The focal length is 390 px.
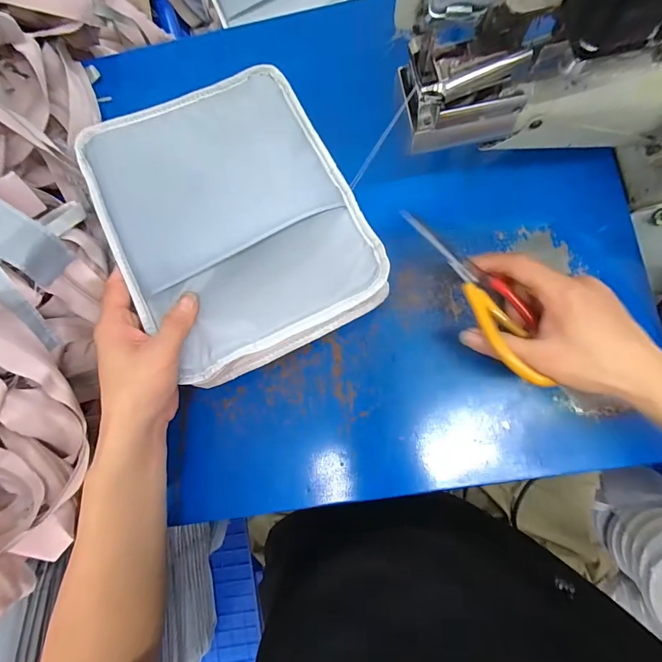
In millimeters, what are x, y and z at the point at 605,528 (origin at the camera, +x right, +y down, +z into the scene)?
(635, 456, 897)

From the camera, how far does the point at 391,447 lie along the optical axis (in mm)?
389

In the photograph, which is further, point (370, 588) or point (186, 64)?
point (186, 64)

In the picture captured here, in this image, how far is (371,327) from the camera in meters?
0.404

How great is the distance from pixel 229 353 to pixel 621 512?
99.5cm

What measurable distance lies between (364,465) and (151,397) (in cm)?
20.9

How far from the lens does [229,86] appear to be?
0.418m

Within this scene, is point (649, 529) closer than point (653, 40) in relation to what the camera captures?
No

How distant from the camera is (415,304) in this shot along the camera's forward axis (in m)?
0.404

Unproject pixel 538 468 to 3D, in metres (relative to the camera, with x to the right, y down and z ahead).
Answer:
(0.200, 0.132, 0.373)

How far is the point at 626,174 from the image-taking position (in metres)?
0.399

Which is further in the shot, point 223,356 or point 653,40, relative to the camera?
point 223,356

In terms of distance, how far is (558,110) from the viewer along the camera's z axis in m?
0.300

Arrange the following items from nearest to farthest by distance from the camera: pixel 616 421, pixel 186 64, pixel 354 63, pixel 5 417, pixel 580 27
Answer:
1. pixel 580 27
2. pixel 5 417
3. pixel 616 421
4. pixel 186 64
5. pixel 354 63

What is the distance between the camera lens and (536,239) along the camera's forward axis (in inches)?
15.72

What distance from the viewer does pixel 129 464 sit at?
30.6 centimetres

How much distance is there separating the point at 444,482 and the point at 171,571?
574mm

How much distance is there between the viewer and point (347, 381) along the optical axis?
397mm

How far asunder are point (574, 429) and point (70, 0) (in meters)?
0.714

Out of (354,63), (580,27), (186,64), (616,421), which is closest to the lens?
(580,27)

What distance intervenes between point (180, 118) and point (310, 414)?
1.087 ft

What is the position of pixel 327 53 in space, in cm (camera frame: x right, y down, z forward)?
(-0.4, -40.8, 56.9)

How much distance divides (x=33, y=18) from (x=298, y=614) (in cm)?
70.4
